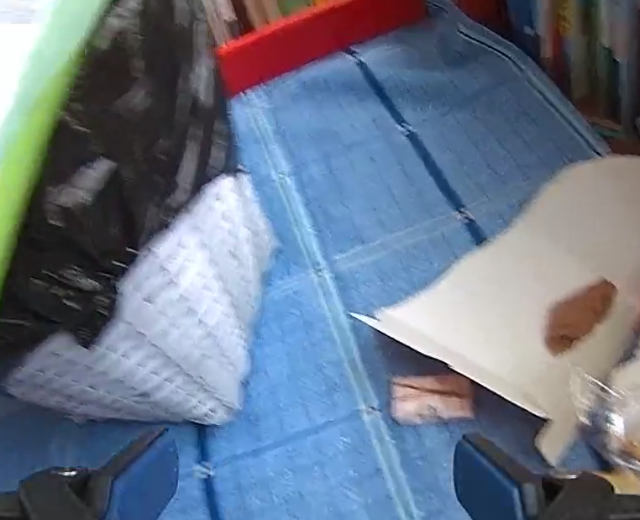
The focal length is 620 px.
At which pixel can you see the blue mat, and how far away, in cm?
(327, 275), 42.3 cm

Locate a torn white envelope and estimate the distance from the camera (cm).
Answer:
(546, 275), 36.6 cm

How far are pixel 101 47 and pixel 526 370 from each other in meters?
0.271

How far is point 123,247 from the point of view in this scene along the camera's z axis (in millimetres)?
241

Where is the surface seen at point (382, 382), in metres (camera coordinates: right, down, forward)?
(0.037, 0.072, 0.362)

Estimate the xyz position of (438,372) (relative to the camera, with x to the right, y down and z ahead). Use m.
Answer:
(0.069, 0.065, 0.354)

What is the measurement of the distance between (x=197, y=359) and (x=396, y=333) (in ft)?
0.386

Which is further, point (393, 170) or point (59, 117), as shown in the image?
point (393, 170)

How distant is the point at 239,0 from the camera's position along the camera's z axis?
0.628 m

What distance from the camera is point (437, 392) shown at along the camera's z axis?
33.8 cm

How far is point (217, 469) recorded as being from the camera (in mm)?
360

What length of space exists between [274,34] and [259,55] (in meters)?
0.025

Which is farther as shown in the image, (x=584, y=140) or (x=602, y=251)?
(x=584, y=140)

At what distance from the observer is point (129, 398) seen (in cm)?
32.1

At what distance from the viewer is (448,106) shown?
48.5 centimetres

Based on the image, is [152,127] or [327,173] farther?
[327,173]

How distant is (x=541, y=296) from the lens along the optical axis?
0.359 meters

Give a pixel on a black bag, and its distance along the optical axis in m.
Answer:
[126,124], 0.223 m

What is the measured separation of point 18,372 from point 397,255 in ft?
0.828

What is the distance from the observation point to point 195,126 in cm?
26.7
